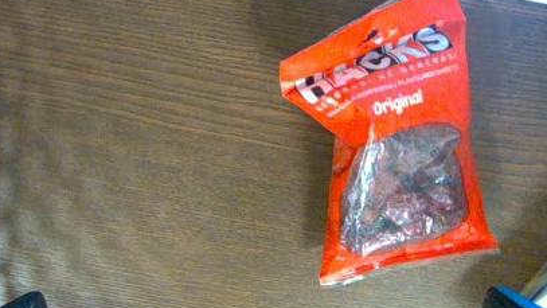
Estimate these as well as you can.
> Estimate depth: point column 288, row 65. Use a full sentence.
Measured from the camera, point column 288, row 65 is 216 millimeters away.
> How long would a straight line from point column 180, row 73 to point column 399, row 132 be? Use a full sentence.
Point column 180, row 73 and point column 399, row 132 are 143 millimeters apart.
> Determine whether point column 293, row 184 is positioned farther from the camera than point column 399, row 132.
yes
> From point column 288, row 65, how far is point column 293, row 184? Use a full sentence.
The 3D distance between point column 288, row 65 and point column 293, row 184 comes to 95 millimeters.
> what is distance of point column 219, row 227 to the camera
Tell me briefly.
The depth at point column 219, row 227 is 292 millimeters.
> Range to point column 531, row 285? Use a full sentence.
Relative to the camera, point column 531, row 285 sits at a depth of 280 millimeters.
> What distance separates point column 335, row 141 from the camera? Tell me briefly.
Point column 335, row 141 is at a depth of 267 millimeters.
